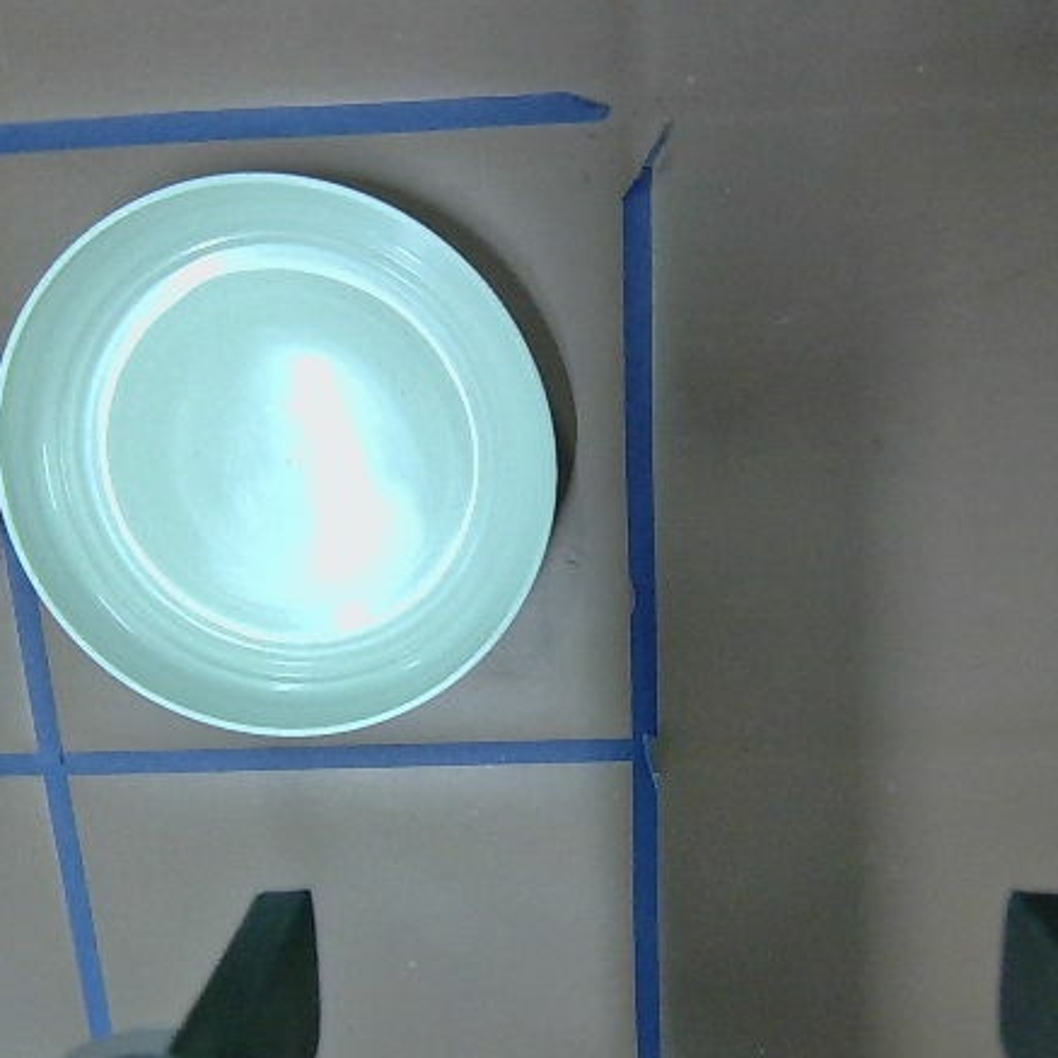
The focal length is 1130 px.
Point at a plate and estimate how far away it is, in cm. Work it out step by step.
Location: (276, 469)
Edge pixels: (274, 175), (274, 733)
Apparent size = 733 - 175 = 558 px
True size ≈ 19.7 cm
Distance from the camera = focal length × true size / apparent size = 1130 × 19.7 / 558 = 39.9 cm
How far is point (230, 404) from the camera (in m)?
0.405
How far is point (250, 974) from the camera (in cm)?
11.9
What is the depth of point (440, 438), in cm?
40.6
